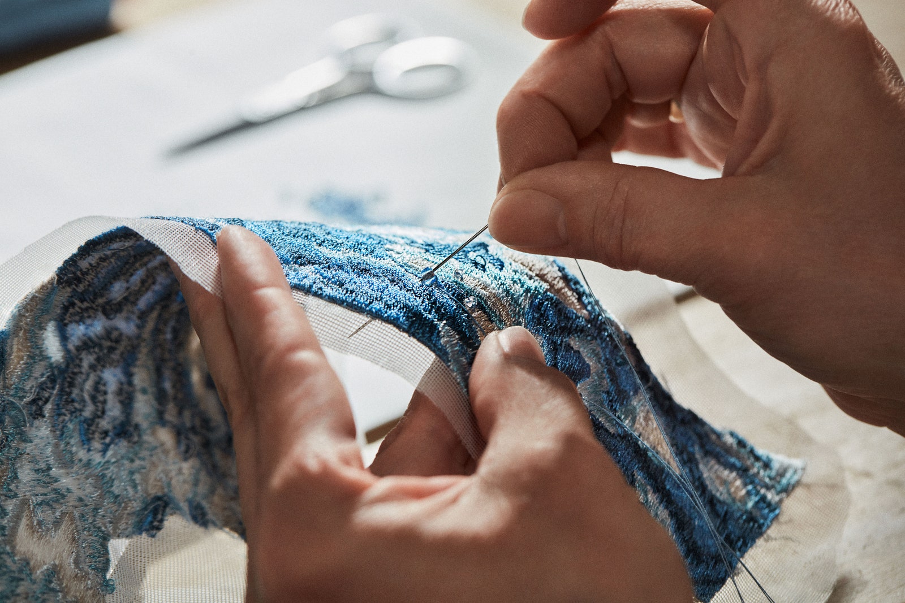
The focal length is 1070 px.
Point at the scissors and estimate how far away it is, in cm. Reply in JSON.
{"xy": [357, 72], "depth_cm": 40.9}
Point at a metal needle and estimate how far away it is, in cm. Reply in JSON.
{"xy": [452, 255], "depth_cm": 22.9}
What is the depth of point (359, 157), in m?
0.388
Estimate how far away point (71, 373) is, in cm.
21.9
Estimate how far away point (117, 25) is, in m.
0.463
